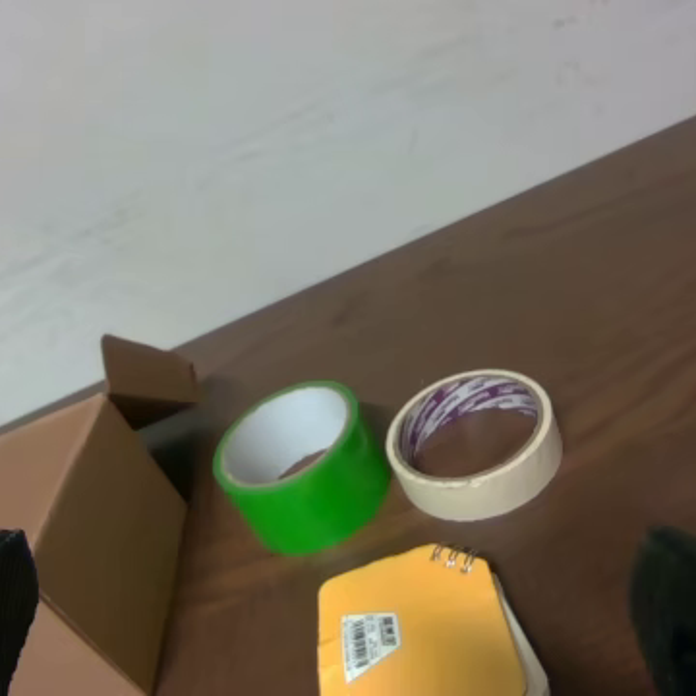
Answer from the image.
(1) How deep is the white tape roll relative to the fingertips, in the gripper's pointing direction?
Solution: 0.227m.
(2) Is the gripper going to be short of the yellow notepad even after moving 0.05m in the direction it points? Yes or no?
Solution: Yes.
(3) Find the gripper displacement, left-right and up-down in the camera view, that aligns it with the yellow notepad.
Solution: Right by 0.037m; down by 0.138m.
